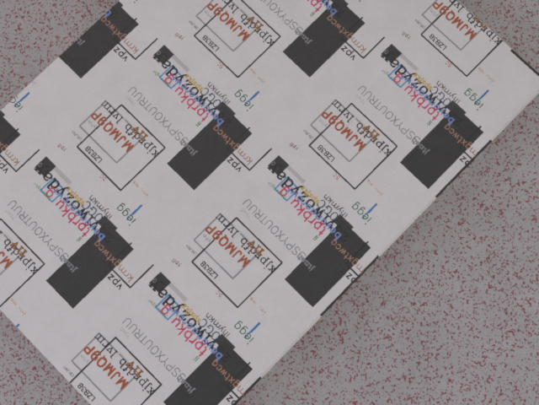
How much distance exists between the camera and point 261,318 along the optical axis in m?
0.376

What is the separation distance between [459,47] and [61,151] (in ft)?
0.568

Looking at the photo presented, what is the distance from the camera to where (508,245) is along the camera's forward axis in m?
0.397

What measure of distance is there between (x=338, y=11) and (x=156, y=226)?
0.394 feet

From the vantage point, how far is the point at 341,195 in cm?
38.5

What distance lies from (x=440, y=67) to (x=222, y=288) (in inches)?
5.13

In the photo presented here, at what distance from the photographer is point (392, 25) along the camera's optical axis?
39.9 cm

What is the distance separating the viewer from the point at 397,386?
1.268ft

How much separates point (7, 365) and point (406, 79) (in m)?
0.205

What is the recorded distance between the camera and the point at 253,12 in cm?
40.0

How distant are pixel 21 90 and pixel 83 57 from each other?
35 millimetres

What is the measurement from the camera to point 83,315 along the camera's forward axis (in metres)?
0.376

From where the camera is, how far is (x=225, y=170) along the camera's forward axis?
1.271ft

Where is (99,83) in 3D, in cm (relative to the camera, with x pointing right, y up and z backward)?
(-7.2, 5.0, -39.4)

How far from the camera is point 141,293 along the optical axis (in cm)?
37.8

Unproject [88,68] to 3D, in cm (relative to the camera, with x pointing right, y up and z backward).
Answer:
(-7.6, 5.6, -39.5)

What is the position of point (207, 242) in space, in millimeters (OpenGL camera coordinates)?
(-25, -16, -382)

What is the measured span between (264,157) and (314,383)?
3.77 inches
